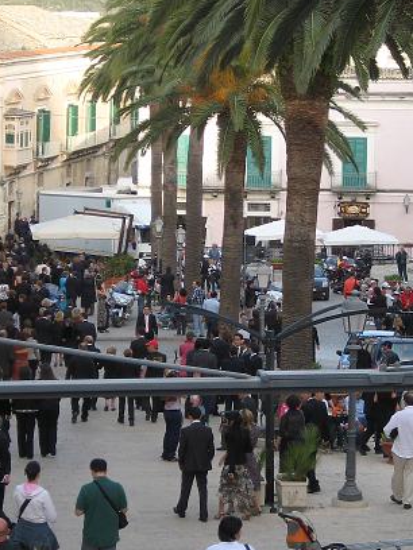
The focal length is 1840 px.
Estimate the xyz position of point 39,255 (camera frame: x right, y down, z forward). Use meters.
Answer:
(-5.04, -0.59, 55.79)

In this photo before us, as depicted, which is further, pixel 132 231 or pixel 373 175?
pixel 373 175

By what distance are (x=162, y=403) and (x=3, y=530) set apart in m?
13.9

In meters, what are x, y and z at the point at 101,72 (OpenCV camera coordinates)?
(-2.90, -5.63, 51.00)

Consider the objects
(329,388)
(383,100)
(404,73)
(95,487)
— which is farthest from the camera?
(383,100)

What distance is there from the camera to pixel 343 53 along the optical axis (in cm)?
1670

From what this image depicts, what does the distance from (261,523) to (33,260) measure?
34362 mm

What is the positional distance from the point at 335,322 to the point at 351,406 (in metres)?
26.7

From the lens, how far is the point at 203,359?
2555cm

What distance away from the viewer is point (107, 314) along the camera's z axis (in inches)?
1617

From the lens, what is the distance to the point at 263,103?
33.9 meters

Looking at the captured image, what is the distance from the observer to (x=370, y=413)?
25.8m

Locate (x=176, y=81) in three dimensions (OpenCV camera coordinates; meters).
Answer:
(-0.57, -3.65, 34.70)

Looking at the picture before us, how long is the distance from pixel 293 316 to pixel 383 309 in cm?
1565

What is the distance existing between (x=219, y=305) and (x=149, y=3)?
25.8 ft

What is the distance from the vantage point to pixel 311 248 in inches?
1015

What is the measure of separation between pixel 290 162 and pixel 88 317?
1909cm

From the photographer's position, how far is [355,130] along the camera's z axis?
2742 inches

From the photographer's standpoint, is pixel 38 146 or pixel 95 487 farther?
pixel 38 146

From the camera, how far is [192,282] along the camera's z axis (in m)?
43.9

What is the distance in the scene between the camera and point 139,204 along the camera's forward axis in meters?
61.2

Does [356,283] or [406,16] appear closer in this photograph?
[406,16]

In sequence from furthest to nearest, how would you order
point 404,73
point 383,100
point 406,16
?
point 383,100 > point 404,73 > point 406,16
